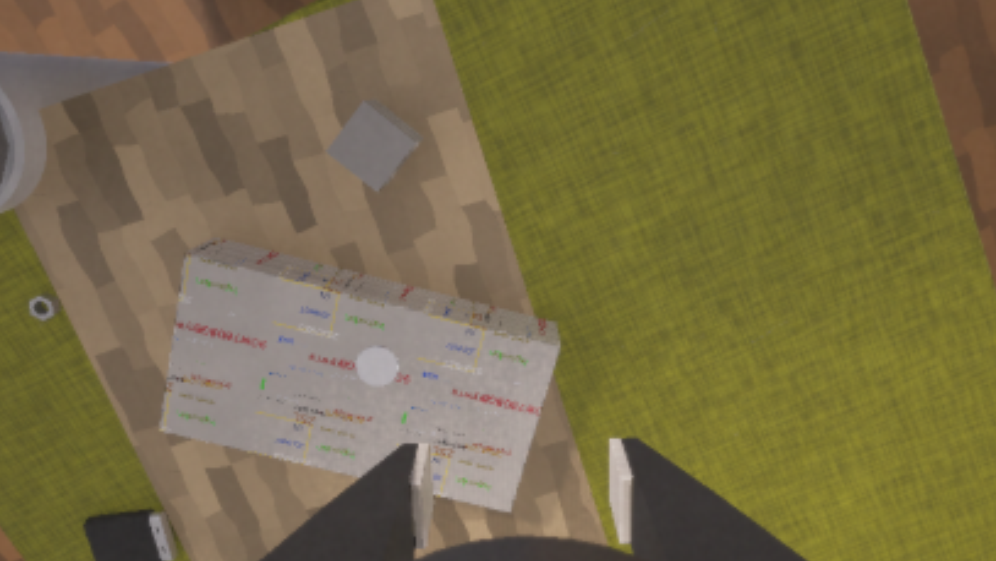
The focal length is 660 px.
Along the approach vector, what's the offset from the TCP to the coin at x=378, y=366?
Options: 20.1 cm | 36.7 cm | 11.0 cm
20.1 cm
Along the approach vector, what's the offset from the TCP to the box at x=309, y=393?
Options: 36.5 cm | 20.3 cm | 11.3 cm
20.3 cm
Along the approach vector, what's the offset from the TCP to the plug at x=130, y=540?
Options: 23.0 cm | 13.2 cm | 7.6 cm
23.0 cm
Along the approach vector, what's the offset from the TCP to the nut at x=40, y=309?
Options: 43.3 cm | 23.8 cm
23.8 cm
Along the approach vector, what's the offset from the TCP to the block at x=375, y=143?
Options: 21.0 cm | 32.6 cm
21.0 cm
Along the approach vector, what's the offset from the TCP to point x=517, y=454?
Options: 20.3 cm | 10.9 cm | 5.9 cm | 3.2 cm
20.3 cm
